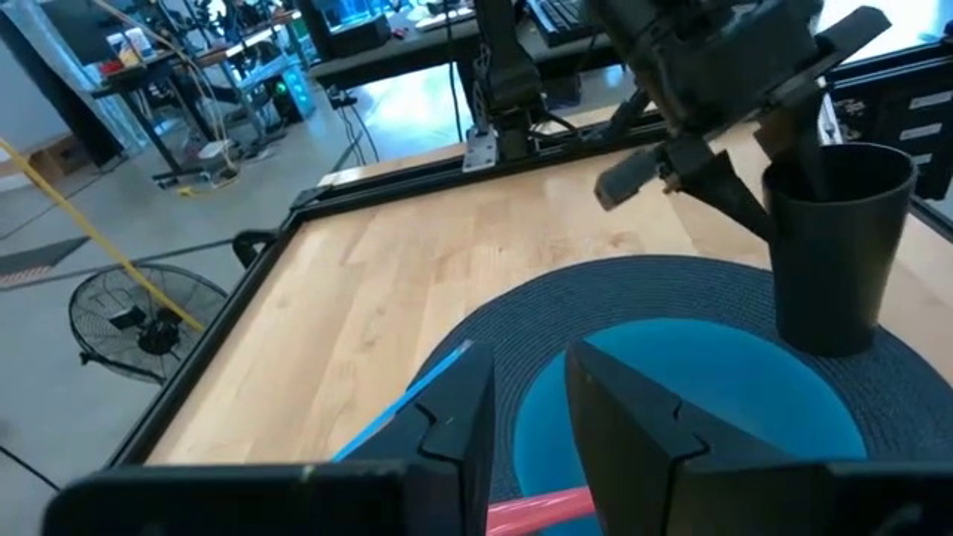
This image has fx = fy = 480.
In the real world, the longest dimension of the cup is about 142 mm.
